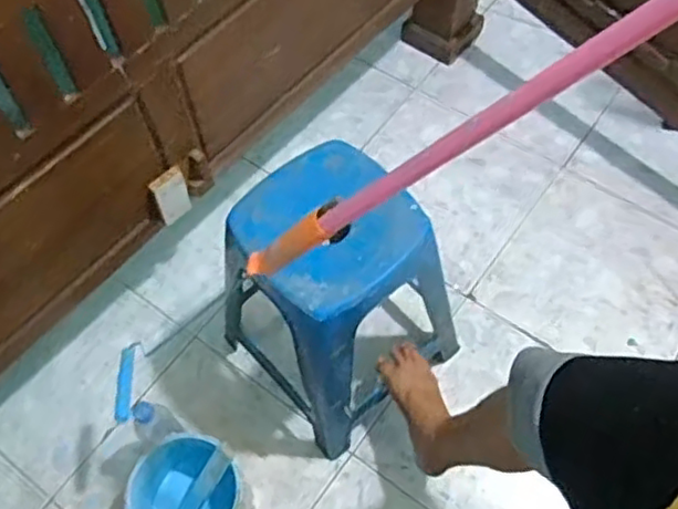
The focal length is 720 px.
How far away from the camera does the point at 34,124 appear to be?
944mm

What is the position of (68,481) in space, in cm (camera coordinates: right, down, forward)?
(-50.4, 42.2, 133.2)

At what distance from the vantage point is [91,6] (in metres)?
0.92

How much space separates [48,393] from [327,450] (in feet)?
1.85

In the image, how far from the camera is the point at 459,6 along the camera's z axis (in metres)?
1.66

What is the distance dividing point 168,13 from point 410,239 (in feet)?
1.52

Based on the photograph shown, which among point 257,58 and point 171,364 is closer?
point 171,364

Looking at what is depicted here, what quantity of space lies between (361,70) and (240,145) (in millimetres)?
345

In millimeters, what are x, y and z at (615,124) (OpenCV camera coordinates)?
(627, -295, 1645)

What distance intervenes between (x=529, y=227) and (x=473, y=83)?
0.40 meters

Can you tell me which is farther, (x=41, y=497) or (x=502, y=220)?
(x=502, y=220)

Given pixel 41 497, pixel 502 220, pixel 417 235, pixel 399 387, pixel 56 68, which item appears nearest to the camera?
pixel 56 68

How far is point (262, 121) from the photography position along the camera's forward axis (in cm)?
160.9

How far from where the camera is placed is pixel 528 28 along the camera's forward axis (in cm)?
176.6

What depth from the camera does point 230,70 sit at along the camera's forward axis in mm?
1542

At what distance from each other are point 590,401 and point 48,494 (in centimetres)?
103.6

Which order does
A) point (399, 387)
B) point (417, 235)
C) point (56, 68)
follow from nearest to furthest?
point (56, 68) < point (417, 235) < point (399, 387)

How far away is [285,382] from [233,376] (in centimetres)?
10.9

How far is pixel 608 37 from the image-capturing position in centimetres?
48.0

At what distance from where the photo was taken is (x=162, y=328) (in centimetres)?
141.7

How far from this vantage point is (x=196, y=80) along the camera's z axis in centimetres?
150.9

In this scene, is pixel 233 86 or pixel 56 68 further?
pixel 233 86

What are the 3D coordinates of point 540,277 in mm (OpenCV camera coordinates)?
(411, 47, 1475)
